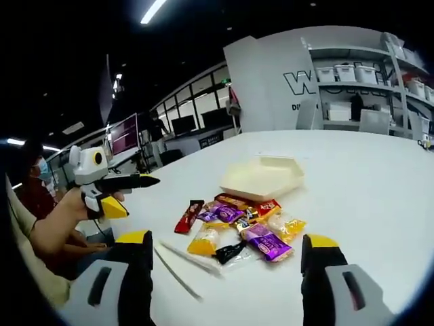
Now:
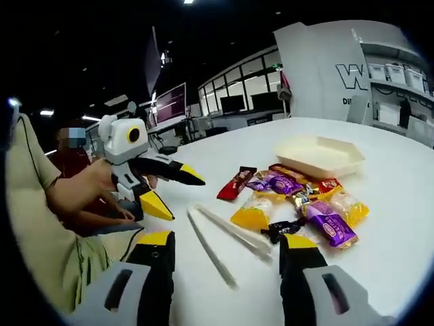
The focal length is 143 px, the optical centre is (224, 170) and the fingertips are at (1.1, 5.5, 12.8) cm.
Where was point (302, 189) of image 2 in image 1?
[243, 214]
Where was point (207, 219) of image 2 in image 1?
[170, 251]
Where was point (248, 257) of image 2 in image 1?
[205, 277]
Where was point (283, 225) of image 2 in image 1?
[227, 249]
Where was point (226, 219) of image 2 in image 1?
[184, 250]
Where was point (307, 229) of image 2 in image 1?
[248, 249]
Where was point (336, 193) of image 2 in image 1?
[272, 215]
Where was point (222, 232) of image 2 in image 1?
[182, 260]
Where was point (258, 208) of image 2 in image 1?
[206, 238]
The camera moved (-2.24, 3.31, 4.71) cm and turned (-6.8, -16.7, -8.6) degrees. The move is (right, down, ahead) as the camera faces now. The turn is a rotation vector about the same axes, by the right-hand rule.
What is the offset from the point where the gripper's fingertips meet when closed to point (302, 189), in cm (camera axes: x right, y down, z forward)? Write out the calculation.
Same point in image 1: (243, 214)
Lens distortion: too large to triangulate
Estimated depth ≈ 19.2 cm
Right of the camera ≈ 11.8 cm
Down from the camera ≈ 2.8 cm
From the fingertips = (right, down, depth) − fingertips = (11.8, 2.8, 19.2) − (1.1, 5.5, 12.8) = (10.7, -2.7, 6.4) cm
If I closed now, would that point be between the fingertips? no
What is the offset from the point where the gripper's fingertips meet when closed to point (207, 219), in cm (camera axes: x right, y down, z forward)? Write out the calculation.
Same point in image 1: (170, 251)
Lens distortion: too large to triangulate
Estimated depth ≈ 19.0 cm
Right of the camera ≈ -2.3 cm
Down from the camera ≈ 6.8 cm
From the fingertips = (right, down, depth) − fingertips = (-2.3, 6.8, 19.0) − (1.1, 5.5, 12.8) = (-3.4, 1.3, 6.2) cm
If I closed now, would that point be between the fingertips? no
